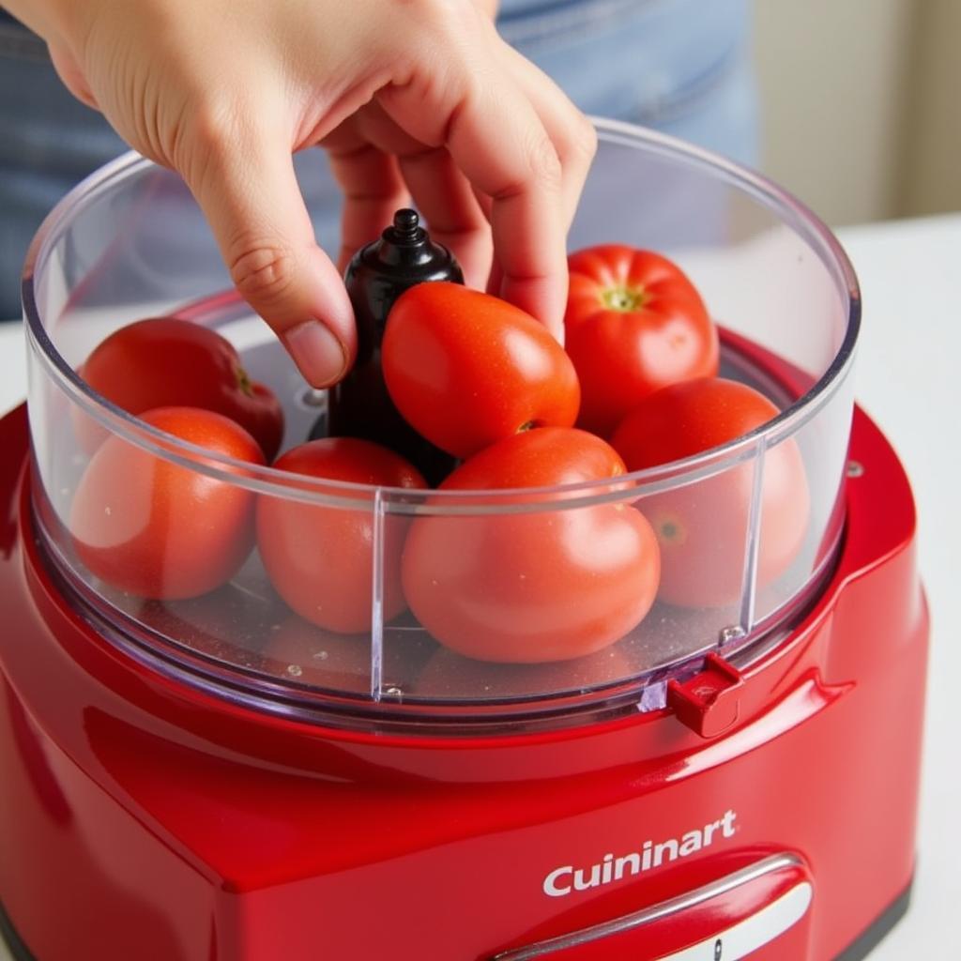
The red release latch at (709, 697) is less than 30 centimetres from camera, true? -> nope
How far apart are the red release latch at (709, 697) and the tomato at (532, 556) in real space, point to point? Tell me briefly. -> approx 5.7 centimetres
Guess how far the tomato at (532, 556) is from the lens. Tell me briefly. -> I'd say 59.2 centimetres.
